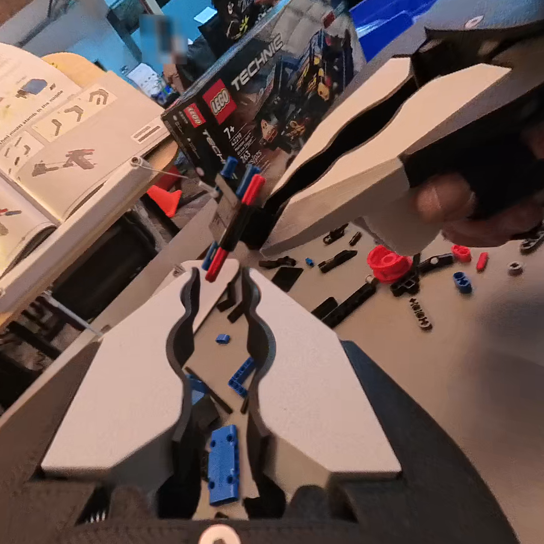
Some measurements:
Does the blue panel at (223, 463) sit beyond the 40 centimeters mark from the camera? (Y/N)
N
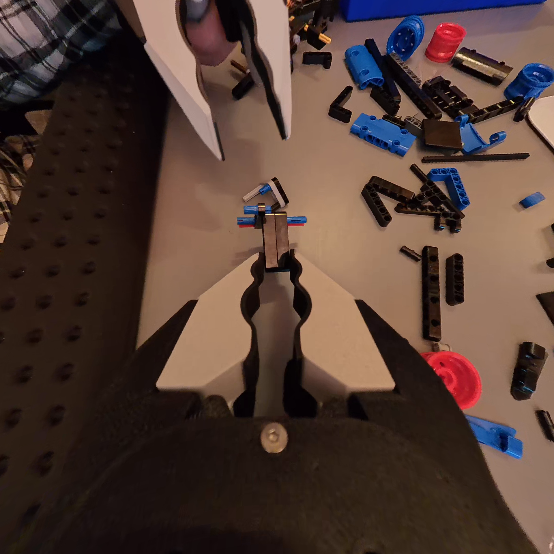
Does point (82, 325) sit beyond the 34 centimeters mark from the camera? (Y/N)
N
